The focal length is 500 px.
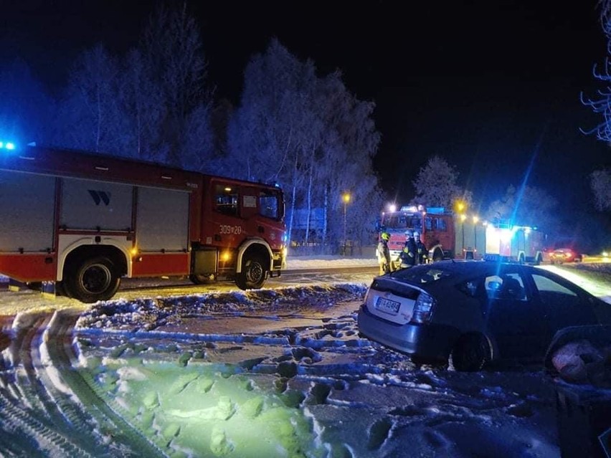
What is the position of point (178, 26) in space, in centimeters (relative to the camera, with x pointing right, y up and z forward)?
(-814, 1301, 3225)

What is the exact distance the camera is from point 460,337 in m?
5.93

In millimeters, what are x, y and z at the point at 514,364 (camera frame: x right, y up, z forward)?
(2598, -1684, 6230)

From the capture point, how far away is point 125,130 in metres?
27.7

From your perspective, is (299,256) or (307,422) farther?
(299,256)

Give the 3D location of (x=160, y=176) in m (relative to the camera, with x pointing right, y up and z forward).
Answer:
(-3.31, 1.19, 11.42)

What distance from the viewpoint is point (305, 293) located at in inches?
463

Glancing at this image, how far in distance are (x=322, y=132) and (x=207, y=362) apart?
32016mm

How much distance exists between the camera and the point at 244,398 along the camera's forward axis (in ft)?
15.7

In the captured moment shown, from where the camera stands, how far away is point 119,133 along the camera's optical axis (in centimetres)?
2748

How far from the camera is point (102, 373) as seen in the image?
542 cm

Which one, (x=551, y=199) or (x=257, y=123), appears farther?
(x=551, y=199)

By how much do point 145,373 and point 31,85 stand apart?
34.0 metres

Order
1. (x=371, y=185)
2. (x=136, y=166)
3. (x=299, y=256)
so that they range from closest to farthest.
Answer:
(x=136, y=166) < (x=299, y=256) < (x=371, y=185)

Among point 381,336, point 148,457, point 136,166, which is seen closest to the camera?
point 148,457

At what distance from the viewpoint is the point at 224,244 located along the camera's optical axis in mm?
12672

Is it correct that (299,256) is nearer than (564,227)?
Yes

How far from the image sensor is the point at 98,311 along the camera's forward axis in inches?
340

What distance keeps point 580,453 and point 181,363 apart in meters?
4.26

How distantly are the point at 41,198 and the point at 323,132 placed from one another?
1131 inches

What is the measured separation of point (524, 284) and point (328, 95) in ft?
107

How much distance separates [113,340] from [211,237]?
5.72 metres

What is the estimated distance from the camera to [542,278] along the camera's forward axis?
665cm
